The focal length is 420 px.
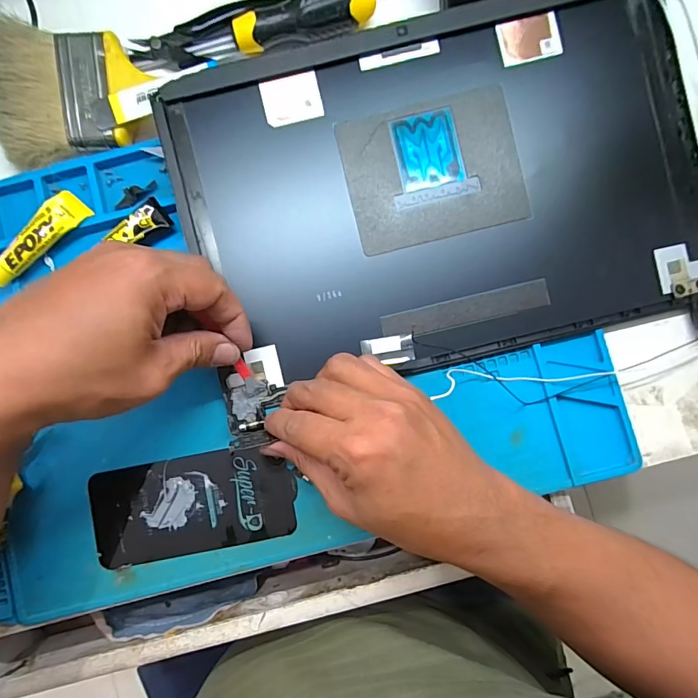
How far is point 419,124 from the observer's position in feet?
1.052

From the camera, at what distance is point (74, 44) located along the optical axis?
11.93 inches

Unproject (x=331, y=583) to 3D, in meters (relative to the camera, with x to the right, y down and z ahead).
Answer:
(-0.015, 0.189, 0.319)

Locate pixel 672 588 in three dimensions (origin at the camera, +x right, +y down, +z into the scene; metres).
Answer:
(0.188, 0.142, 0.250)

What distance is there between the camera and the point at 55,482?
282 mm

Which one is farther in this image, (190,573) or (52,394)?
(190,573)

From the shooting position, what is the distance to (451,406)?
0.306 meters

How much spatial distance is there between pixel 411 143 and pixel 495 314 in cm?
13.5

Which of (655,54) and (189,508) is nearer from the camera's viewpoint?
(189,508)

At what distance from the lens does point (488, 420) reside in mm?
307

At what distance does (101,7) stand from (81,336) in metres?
0.338

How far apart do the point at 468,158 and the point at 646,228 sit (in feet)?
0.444

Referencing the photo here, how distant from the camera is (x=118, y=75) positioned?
30.8cm

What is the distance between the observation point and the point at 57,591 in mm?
271

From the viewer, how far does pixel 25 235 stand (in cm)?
28.7

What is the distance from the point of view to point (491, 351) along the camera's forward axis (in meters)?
0.309

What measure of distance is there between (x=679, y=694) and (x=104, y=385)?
362 mm

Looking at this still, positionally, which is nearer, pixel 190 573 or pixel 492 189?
pixel 190 573

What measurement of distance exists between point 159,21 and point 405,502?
1.417ft

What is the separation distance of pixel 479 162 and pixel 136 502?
0.343 metres

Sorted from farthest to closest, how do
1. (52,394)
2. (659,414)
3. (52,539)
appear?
1. (659,414)
2. (52,539)
3. (52,394)

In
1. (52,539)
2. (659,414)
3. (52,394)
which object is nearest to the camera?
(52,394)

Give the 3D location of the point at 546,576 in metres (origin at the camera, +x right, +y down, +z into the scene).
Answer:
(0.108, 0.128, 0.232)
